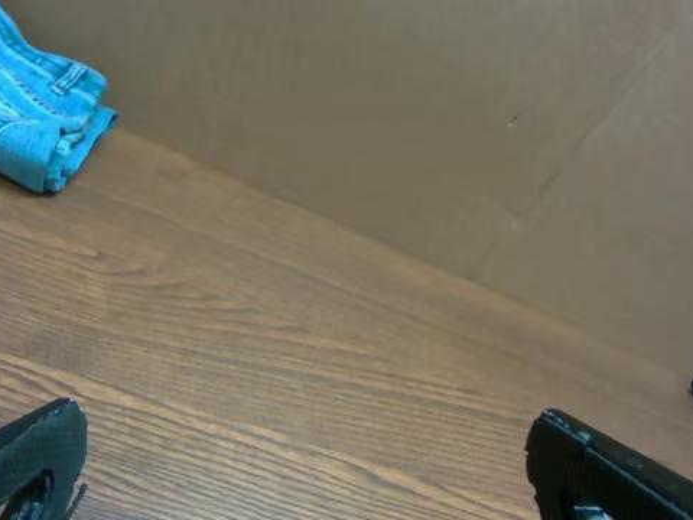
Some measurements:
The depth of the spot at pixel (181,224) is 17.4 inches.
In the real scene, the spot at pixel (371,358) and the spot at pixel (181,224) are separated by 8.7 inches, point to point.
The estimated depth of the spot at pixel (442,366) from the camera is 18.8 inches.
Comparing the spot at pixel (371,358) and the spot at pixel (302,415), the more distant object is the spot at pixel (371,358).
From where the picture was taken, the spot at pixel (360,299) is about 19.8 inches away.
